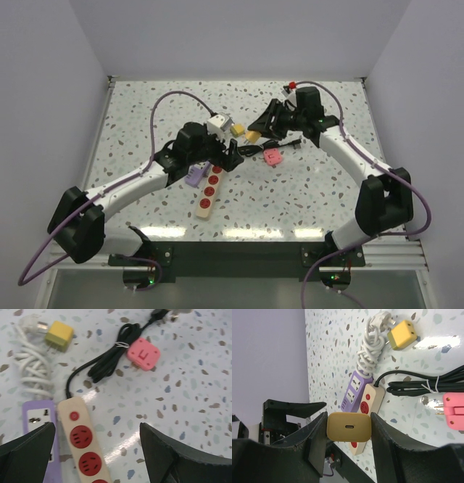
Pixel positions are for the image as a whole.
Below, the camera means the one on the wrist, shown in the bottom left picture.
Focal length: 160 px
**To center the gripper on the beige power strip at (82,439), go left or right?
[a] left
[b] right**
a

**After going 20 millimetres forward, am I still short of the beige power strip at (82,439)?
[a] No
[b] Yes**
b

